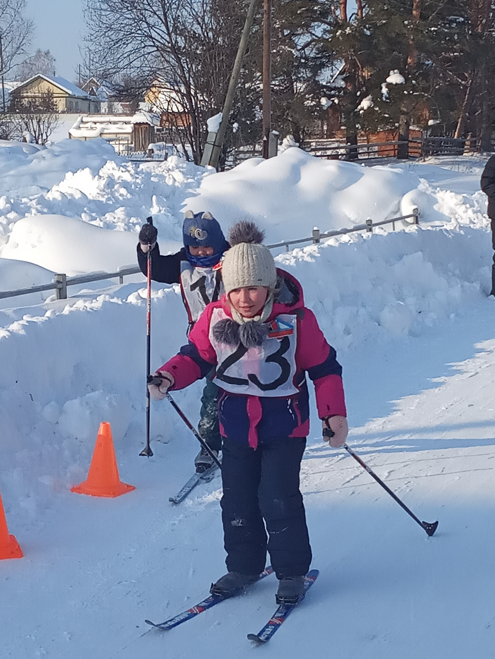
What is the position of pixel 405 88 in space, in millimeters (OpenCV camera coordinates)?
(6508, -9927, 30969)

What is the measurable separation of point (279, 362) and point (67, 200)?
1301 centimetres

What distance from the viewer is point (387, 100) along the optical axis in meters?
31.4

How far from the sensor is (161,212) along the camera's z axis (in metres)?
15.5

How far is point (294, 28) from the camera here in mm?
32375

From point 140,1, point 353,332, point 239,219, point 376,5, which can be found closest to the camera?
point 353,332

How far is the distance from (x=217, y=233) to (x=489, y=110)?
3353 centimetres

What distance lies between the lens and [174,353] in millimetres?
6785

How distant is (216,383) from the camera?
3.44 metres

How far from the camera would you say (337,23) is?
32.9 metres

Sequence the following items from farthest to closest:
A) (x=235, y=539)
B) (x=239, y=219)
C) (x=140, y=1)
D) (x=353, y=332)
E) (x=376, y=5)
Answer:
(x=376, y=5) → (x=140, y=1) → (x=239, y=219) → (x=353, y=332) → (x=235, y=539)

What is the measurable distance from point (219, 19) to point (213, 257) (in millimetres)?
24510

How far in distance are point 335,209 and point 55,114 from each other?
43207 mm

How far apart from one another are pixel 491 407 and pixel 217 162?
682 inches

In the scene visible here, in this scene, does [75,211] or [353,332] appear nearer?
[353,332]

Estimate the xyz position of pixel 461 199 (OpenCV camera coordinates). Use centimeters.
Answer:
(455, -277, 1598)

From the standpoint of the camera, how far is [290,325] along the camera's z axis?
10.9 ft

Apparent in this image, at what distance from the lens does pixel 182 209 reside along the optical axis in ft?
53.0

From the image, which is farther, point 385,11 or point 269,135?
point 385,11

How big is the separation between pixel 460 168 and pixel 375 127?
181 inches

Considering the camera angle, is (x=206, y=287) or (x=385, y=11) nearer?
(x=206, y=287)

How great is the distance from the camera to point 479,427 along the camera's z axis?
235 inches

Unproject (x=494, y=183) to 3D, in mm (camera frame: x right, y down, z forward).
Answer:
(3299, -1959, 10047)
